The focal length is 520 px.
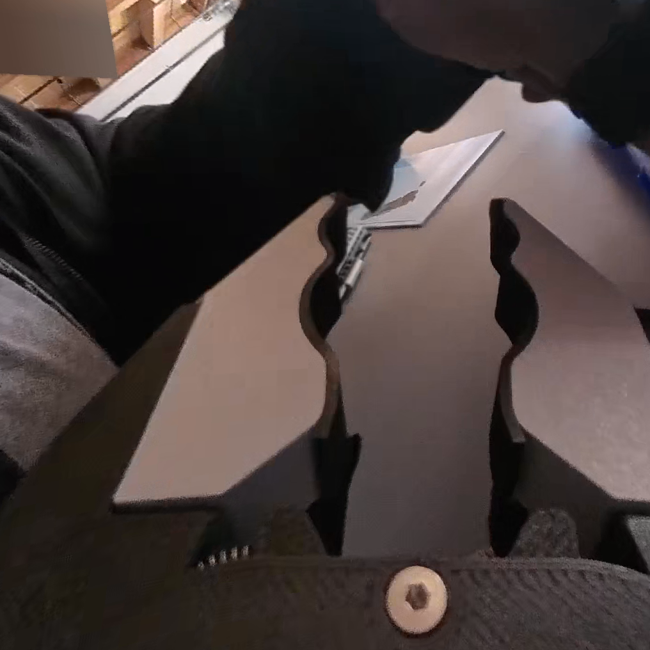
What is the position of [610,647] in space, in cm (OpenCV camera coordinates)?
(2.7, 2.9, 4.9)

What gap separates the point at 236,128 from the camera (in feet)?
0.779

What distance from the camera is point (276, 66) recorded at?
0.198m

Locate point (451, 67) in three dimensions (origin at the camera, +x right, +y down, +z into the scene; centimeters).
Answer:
(4.6, -9.3, 16.8)

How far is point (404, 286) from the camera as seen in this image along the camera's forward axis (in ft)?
1.193

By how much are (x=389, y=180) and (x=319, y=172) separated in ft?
0.118

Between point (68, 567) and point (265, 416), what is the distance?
2.6cm

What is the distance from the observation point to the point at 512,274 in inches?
3.85

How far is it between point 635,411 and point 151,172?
0.294 m

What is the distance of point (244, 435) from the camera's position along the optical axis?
0.076m

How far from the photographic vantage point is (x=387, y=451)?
0.845 feet

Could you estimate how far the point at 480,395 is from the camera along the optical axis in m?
0.230

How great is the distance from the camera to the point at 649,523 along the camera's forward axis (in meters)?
0.060

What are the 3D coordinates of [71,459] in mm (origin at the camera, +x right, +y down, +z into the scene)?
(-31, 16, 77)

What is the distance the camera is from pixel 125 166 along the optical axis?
1.069 feet
